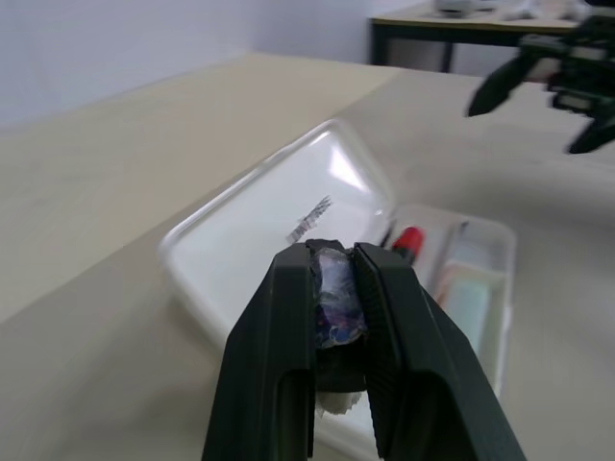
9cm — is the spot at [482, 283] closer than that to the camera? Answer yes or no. no
